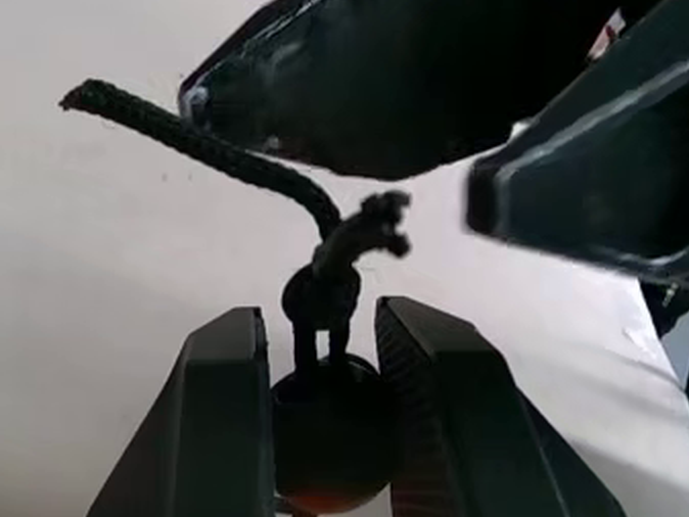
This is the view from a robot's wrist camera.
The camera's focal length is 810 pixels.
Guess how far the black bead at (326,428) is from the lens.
89 mm
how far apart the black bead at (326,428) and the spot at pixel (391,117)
49 mm
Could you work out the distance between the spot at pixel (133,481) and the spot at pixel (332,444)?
28 mm
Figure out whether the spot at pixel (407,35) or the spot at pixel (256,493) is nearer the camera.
the spot at pixel (256,493)
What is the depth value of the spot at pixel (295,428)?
88 mm
